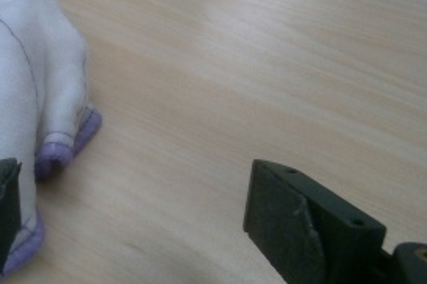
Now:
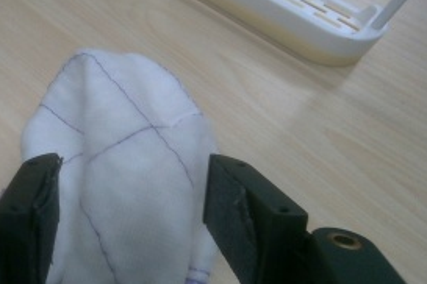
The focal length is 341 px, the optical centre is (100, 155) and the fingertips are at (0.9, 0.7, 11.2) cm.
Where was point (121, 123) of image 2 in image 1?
out of view
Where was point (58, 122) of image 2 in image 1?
out of view
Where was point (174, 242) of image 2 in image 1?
[4, 92]
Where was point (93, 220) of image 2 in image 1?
out of view
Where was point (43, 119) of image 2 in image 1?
out of view
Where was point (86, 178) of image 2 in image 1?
out of view
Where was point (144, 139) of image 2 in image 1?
out of view
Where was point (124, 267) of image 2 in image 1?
out of view
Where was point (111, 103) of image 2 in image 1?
out of view
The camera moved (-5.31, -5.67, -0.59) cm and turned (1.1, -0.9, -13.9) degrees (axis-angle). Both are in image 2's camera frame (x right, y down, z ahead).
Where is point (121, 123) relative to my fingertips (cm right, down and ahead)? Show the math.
Same point in image 1: out of view, so can't triangulate
Estimated depth ~ 13.1 cm
Right of the camera = (x - centre x) * depth / focal length = (121 - 100) * 13.1 / 341 = 0.8 cm
Down from the camera = (y - centre y) * depth / focal length = (123 - 155) * 13.1 / 341 = -1.2 cm
Offset = (right, down, depth) - fingertips = (0.8, -1.2, 13.1) - (0.9, 0.7, 11.2) = (-0.1, -1.9, 1.9) cm
Between the fingers? no
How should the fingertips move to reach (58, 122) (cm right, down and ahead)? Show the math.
Same point in image 1: out of view, so can't triangulate
Estimated depth ~ 14.9 cm
Right of the camera = (x - centre x) * depth / focal length = (58 - 100) * 14.9 / 341 = -1.8 cm
Down from the camera = (y - centre y) * depth / focal length = (122 - 155) * 14.9 / 341 = -1.4 cm
Offset = (right, down, depth) - fingertips = (-1.8, -1.4, 14.9) - (0.9, 0.7, 11.2) = (-2.7, -2.1, 3.7) cm
Between the fingers? no
